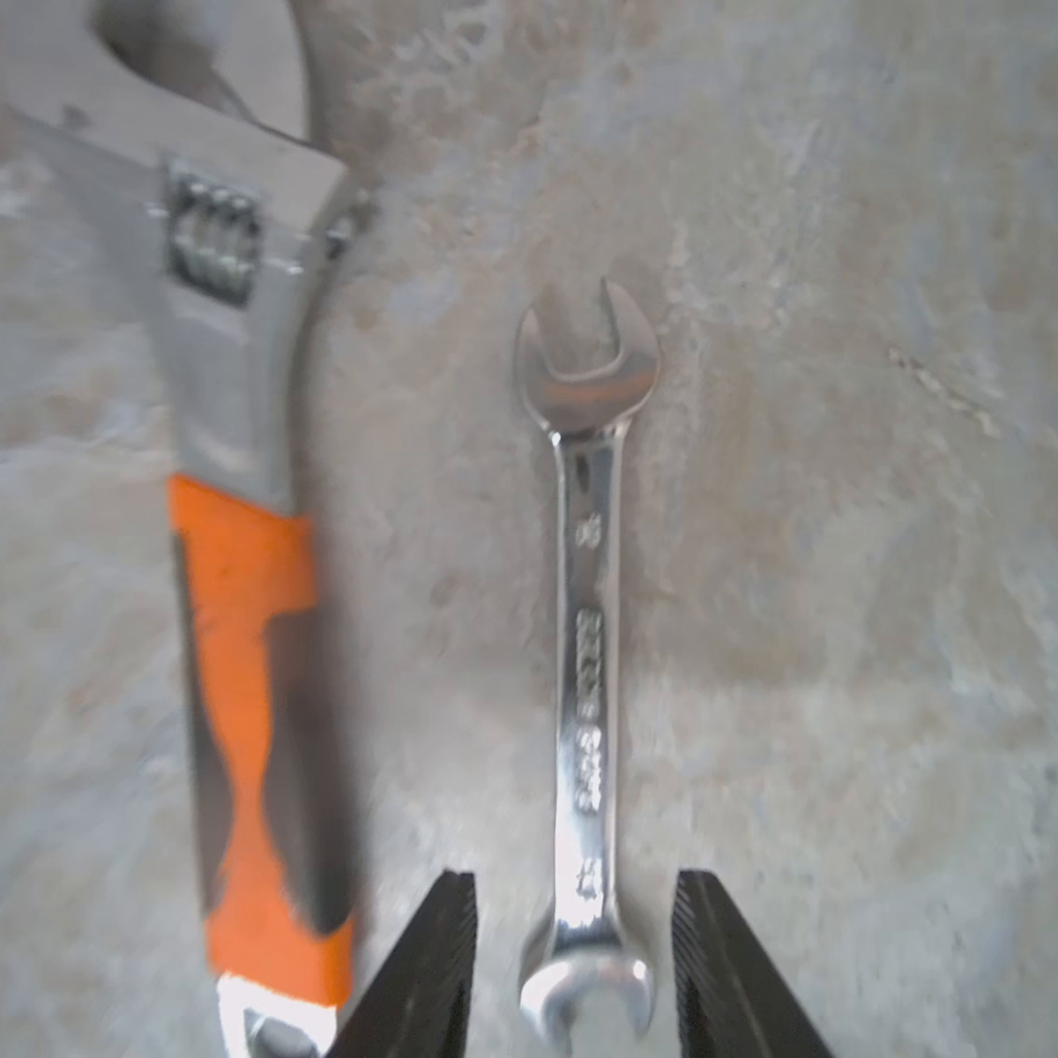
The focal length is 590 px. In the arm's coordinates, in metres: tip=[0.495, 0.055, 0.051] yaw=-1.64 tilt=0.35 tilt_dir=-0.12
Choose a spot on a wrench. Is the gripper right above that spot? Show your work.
Wrench: pixel (584, 953)
Going straight down, the gripper lands at: (582, 785)
Gap right in the image ≈ 0.001 m
Gap up in the image ≈ -0.038 m
Image right, in the arm's axes = (cos(yaw), sin(yaw)) = (cos(-1.64), sin(-1.64)) = (-0.069, -0.998)
Image up, in the arm's axes = (-sin(yaw), cos(yaw)) = (0.998, -0.069)
Move = gap right · image right + gap up · image up = 0.001 · (-0.069, -0.998) + (-0.038) · (0.998, -0.069) = (-0.038, 0.002) m
Goal = tip + move = (0.495, 0.055) + (-0.038, 0.002) = (0.457, 0.057) m
Length of the move = √((-0.038)² + 0.002²) = 0.038 m
Lined up (within 0.02 m)? 0.038 ≥ 0.02, so no
